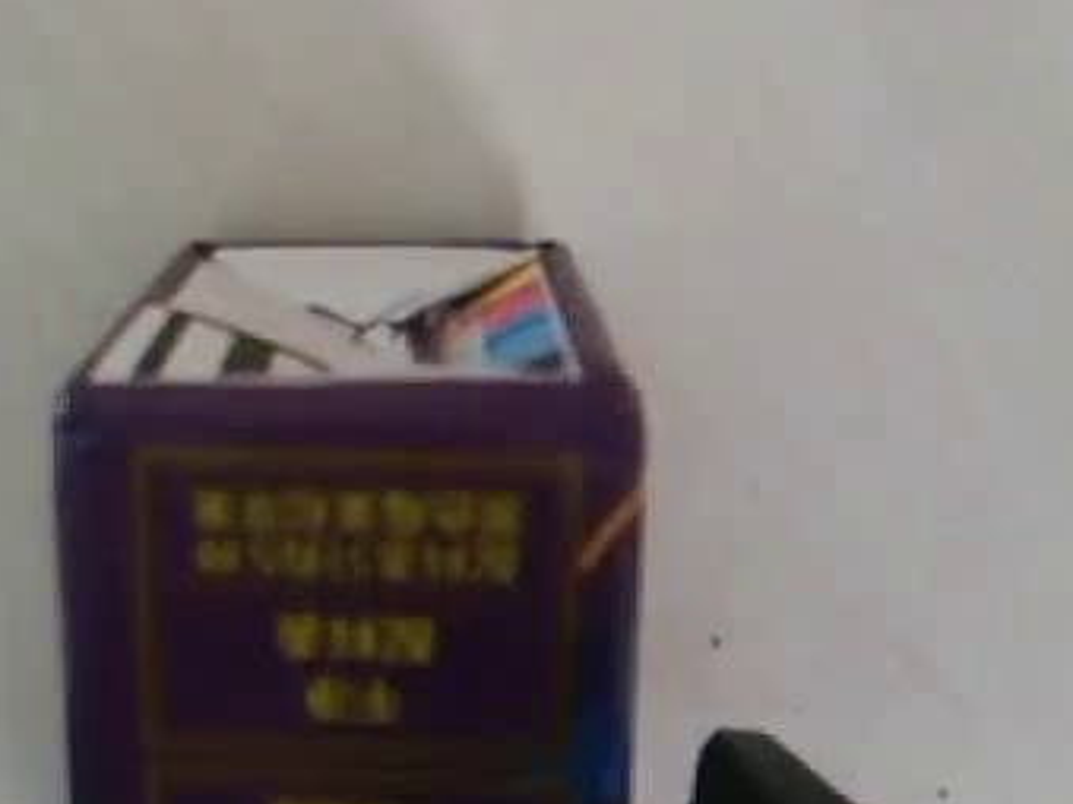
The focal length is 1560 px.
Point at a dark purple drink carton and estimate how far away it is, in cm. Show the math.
Location: (359, 780)
Endpoints: (68, 745), (631, 745)
Apparent span = 631 - 68 = 563 px
True span ≈ 3.3 cm
Depth = focal length × true span / apparent span = 1560 × 3.3 / 563 = 9.1 cm
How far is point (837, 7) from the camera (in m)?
0.13
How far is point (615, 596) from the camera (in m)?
0.09
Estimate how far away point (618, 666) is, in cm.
8.9
